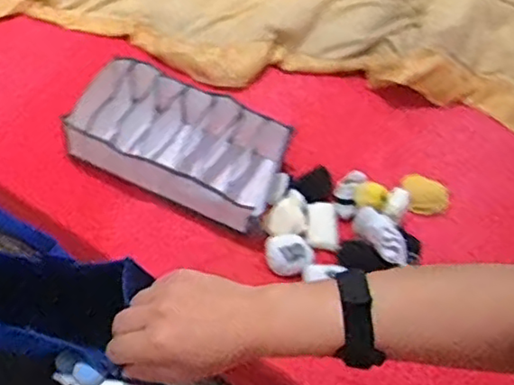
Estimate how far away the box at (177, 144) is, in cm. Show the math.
Edge pixels: (80, 96), (272, 184)
True size ≈ 36.1 cm
Size in the image = √((272 - 80)² + (184 - 96)²) = 211 px
Focal length ≈ 630 px
Distance from the camera = focal length · true size / size in the image = 630 · 36.1 / 211 = 107.8 cm
